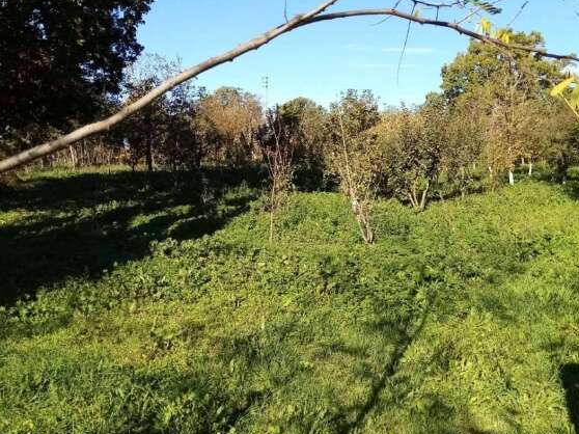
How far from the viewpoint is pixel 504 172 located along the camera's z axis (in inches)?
792

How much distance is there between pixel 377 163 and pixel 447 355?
408 inches

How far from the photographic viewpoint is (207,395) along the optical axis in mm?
4581

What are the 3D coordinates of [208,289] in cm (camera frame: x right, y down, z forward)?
(-119, 105, 772)

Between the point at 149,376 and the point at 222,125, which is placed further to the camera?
the point at 222,125

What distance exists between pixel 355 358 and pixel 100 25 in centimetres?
1173

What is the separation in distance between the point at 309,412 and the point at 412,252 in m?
5.91

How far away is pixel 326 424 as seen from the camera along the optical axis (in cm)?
432

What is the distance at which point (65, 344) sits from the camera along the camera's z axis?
5752 millimetres

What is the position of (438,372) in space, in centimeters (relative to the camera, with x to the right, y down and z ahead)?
(149, 156, 530)

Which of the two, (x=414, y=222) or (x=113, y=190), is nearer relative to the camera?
(x=414, y=222)

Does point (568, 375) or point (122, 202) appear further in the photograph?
point (122, 202)

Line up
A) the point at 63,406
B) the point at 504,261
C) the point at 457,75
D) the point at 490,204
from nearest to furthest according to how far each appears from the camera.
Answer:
the point at 63,406, the point at 504,261, the point at 490,204, the point at 457,75

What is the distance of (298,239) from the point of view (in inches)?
437

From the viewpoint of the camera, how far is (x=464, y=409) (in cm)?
467

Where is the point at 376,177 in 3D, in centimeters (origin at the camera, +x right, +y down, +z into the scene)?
(249, -115, 1524)

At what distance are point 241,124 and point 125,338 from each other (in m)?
25.4

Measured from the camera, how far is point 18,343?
18.8ft

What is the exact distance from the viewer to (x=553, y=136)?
19.8m

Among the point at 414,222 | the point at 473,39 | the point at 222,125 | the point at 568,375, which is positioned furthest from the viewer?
the point at 222,125

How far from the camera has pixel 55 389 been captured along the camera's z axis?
456 centimetres

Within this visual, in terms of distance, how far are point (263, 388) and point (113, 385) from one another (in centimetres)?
133

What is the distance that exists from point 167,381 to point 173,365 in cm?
44
